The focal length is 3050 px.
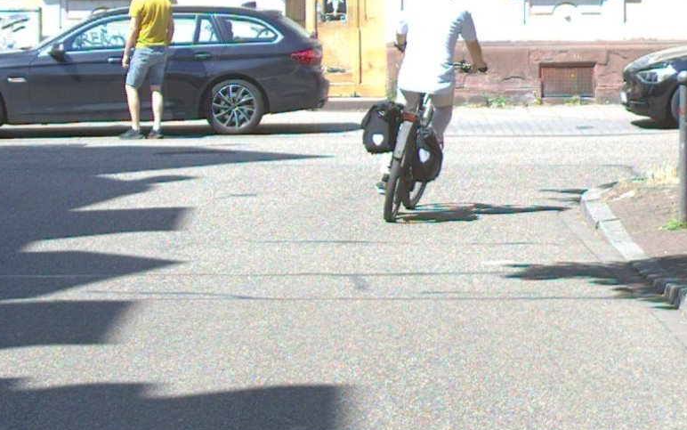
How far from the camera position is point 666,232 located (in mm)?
20108

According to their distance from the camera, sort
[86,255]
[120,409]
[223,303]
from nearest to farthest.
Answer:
[120,409], [223,303], [86,255]

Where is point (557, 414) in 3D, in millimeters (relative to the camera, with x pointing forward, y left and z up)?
(12003, -841, -776)

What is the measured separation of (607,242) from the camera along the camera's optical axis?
65.3 feet

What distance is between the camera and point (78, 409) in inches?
474

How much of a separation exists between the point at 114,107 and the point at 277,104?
6.10ft

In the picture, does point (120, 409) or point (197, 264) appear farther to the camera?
point (197, 264)

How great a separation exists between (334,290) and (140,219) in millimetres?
5710

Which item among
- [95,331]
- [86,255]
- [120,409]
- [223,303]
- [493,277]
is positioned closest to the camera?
[120,409]

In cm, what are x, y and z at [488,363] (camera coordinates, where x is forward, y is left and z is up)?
(1369, -65, -66)

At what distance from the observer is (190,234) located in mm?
20470

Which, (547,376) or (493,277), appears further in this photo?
(493,277)

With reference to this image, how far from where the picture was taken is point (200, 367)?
13.3 metres

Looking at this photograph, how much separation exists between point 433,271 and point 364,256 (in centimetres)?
119

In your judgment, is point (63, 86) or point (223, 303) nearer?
point (223, 303)

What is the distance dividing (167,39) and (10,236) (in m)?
13.7

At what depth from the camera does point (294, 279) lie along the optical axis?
17.4 meters

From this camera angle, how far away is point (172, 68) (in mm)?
34307

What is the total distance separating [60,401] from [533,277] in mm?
5831

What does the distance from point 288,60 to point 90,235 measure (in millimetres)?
14463

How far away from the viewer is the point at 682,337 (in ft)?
47.7

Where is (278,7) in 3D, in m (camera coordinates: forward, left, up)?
(35.01, 0.75, 2.37)

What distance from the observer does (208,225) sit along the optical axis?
837 inches
